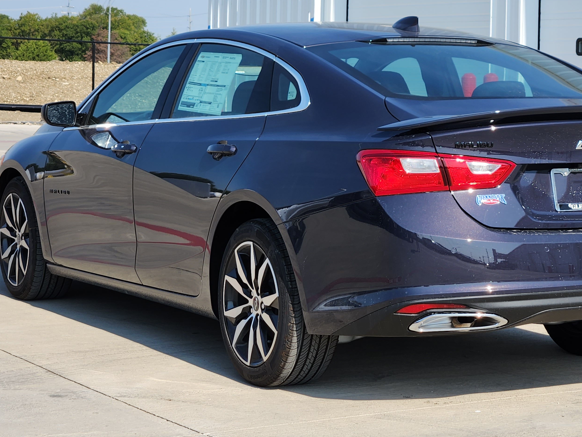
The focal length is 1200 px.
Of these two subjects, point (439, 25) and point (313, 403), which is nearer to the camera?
point (313, 403)

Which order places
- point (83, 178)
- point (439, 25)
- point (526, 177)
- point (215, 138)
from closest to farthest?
point (526, 177) < point (215, 138) < point (83, 178) < point (439, 25)

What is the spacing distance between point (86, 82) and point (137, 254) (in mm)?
49393

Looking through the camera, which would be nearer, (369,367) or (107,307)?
(369,367)

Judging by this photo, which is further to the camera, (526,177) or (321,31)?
(321,31)

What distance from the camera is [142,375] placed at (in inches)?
206

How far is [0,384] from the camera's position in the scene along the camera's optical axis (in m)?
5.07

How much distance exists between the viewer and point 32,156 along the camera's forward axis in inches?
271

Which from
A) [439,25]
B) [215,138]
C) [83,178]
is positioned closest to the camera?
[215,138]

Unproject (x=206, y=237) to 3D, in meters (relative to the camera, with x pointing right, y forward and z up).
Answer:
(-0.37, 5.26, -0.08)

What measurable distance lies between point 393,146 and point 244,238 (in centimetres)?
90

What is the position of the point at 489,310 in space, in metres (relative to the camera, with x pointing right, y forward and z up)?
(0.73, 4.39, -0.34)

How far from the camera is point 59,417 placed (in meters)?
4.55

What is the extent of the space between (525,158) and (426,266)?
0.55 metres

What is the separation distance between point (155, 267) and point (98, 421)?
130 cm

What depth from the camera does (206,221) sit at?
524cm

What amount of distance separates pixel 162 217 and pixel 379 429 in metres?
1.69

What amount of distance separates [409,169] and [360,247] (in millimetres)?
349

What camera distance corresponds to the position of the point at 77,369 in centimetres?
536

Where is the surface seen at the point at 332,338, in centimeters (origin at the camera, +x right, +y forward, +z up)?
(17, 478, -47)

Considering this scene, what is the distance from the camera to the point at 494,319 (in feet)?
14.5

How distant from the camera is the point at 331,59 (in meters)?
5.08

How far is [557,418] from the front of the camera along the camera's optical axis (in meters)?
4.52
